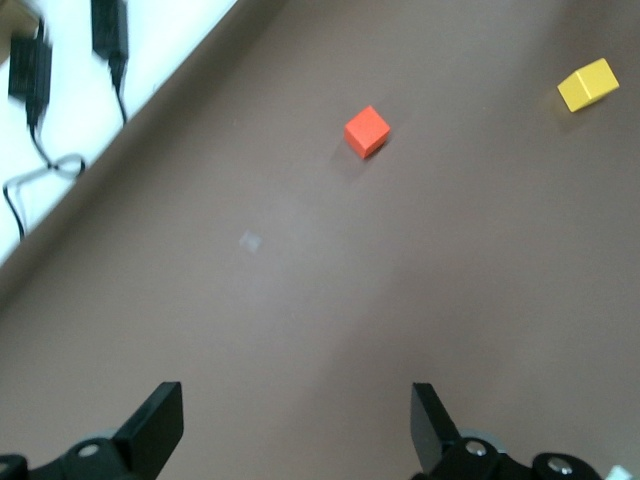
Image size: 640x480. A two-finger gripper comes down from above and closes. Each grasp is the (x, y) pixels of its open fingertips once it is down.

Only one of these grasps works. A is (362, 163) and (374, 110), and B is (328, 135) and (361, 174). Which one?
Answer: A

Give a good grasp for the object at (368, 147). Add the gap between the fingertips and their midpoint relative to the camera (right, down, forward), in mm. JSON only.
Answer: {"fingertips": [[342, 151], [387, 119]], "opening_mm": 88, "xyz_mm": [66, -172, 608]}

